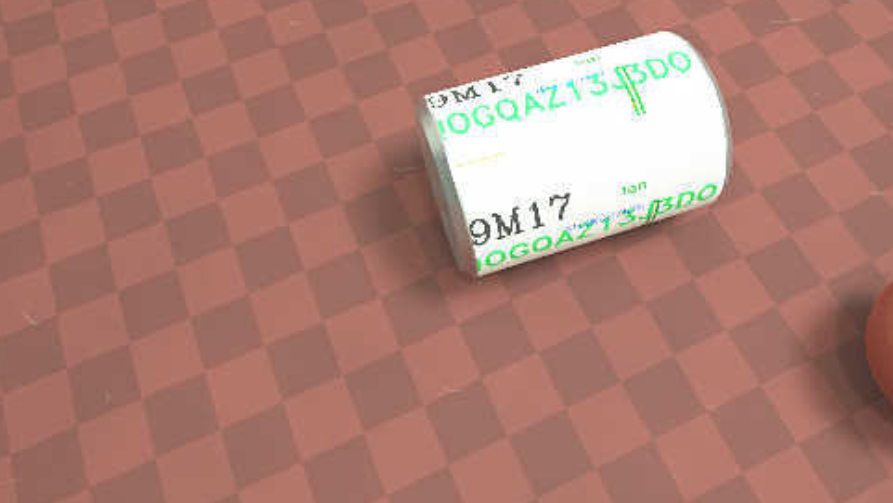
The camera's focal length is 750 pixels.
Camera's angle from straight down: 25 degrees
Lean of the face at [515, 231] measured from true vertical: 24 degrees
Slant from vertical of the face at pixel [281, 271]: 90 degrees
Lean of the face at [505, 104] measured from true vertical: 80 degrees
